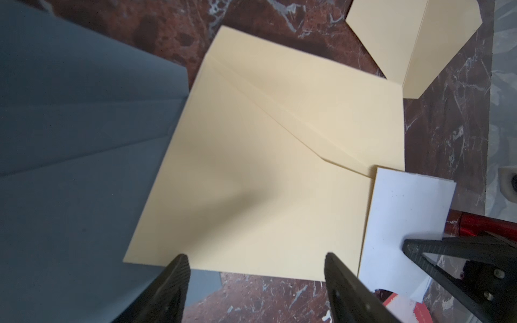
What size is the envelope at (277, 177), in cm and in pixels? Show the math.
Physical size ≈ 16.3 cm
Opposite edges: (240, 272), (325, 59)
Apparent size = √((325 - 240)² + (272 - 59)²) = 229 px
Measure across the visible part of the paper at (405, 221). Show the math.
Physical size ≈ 12.3 cm
Opposite edges: (388, 290), (417, 174)
Apparent size = √((417 - 388)² + (290 - 174)²) = 120 px
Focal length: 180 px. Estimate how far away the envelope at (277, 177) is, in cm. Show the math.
Depth = focal length × physical size / apparent size = 180 × 16.3 / 229 = 12.8 cm
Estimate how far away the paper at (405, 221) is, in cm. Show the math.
Depth = focal length × physical size / apparent size = 180 × 12.3 / 120 = 18.4 cm
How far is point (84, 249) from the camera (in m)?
0.082
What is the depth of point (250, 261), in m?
0.124
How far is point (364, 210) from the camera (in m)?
0.179
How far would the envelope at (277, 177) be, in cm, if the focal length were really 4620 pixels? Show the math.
Depth = focal length × physical size / apparent size = 4620 × 16.3 / 229 = 328.8 cm
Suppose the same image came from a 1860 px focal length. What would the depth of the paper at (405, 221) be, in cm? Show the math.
Depth = focal length × physical size / apparent size = 1860 × 12.3 / 120 = 190.7 cm
